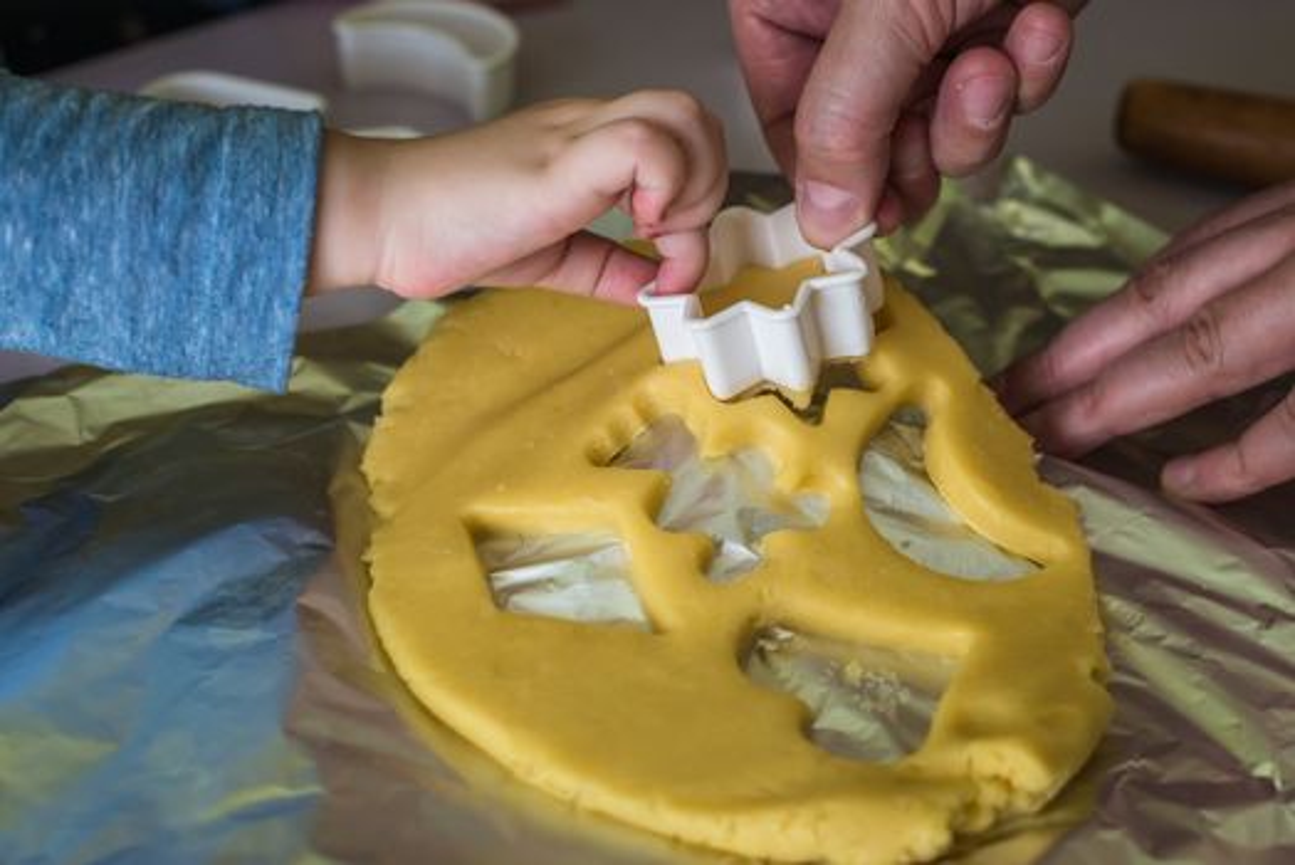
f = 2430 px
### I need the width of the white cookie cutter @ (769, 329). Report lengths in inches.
Edge to edge, the white cookie cutter @ (769, 329) spans 2.3 inches.

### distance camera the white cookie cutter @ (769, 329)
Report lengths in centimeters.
The range from the camera to the white cookie cutter @ (769, 329) is 60.1 centimeters.

